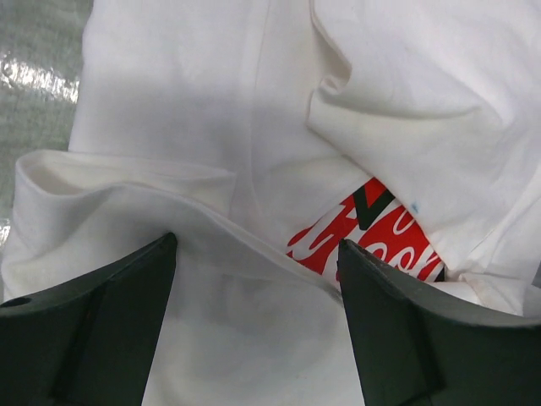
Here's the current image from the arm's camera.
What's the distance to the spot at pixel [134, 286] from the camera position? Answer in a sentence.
From where the picture was taken, the spot at pixel [134, 286] is about 4 inches away.
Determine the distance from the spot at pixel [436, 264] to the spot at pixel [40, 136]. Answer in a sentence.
The spot at pixel [436, 264] and the spot at pixel [40, 136] are 9 inches apart.
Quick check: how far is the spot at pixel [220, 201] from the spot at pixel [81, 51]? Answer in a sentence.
Taking depth into account, the spot at pixel [220, 201] and the spot at pixel [81, 51] are 3 inches apart.
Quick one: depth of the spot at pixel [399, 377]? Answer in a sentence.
Measured from the camera, the spot at pixel [399, 377] is 3 inches away.
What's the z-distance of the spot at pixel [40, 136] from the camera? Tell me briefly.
The spot at pixel [40, 136] sits 5 inches from the camera.
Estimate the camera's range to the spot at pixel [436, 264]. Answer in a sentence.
The estimated depth of the spot at pixel [436, 264] from the camera is 8 inches.
